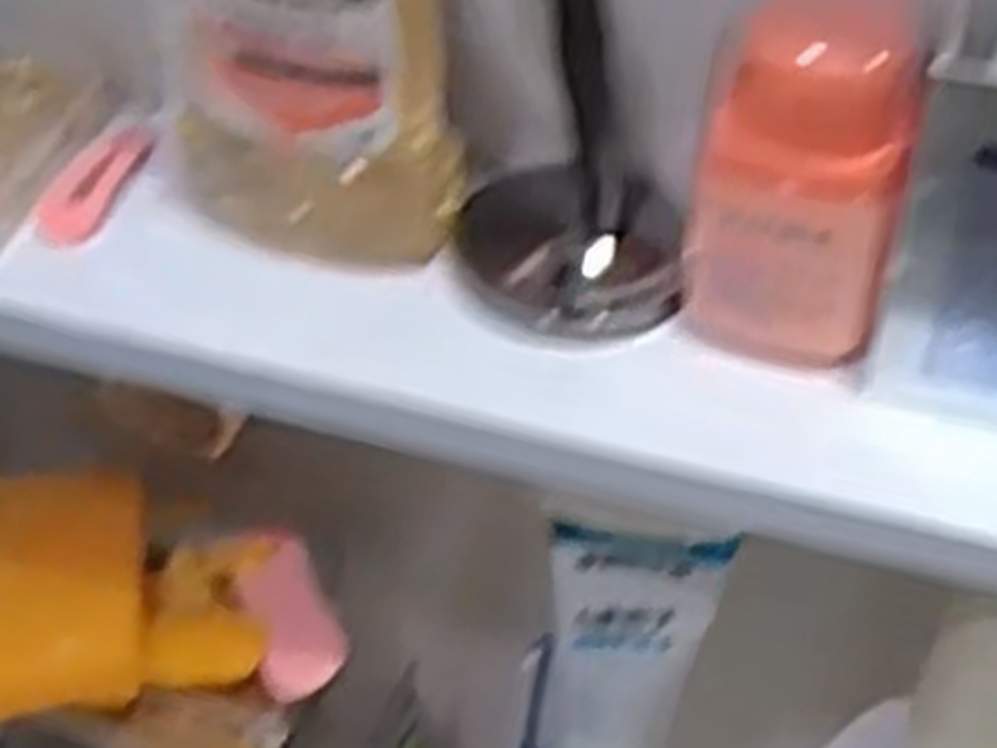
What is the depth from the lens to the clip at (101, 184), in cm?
48.6
